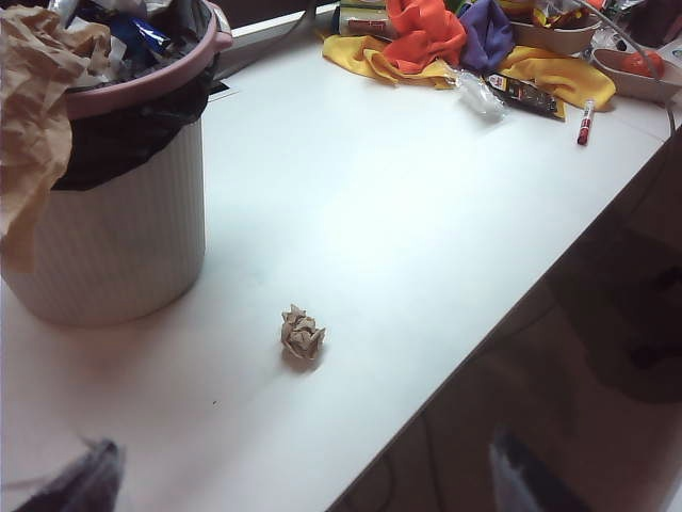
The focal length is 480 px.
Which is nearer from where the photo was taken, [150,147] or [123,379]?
[150,147]

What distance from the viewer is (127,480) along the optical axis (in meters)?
0.39

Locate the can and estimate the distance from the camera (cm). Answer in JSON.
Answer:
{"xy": [118, 224], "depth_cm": 37.8}

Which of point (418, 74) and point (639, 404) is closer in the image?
point (418, 74)

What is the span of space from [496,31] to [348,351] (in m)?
0.75

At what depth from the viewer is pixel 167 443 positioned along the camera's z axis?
0.41 meters

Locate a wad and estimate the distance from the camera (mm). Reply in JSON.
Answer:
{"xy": [304, 334], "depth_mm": 469}

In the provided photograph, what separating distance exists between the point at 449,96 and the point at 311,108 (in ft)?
0.86

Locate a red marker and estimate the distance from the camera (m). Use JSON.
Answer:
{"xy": [585, 122], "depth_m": 0.852}

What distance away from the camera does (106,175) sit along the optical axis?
0.33 metres

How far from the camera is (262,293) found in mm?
526

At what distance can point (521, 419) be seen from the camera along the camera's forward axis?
50.92 inches

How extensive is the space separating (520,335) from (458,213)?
94.6cm

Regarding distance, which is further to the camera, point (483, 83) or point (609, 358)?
point (609, 358)

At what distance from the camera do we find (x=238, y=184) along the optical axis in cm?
64.2

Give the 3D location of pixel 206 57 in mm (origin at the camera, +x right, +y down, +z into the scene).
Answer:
(-101, -141, 342)

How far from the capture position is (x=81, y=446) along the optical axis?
15.64 inches

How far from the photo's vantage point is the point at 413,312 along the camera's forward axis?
0.54 meters

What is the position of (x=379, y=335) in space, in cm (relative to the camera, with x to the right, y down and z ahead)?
(3.1, 8.3, 51.0)

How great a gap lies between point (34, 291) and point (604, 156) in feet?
2.69
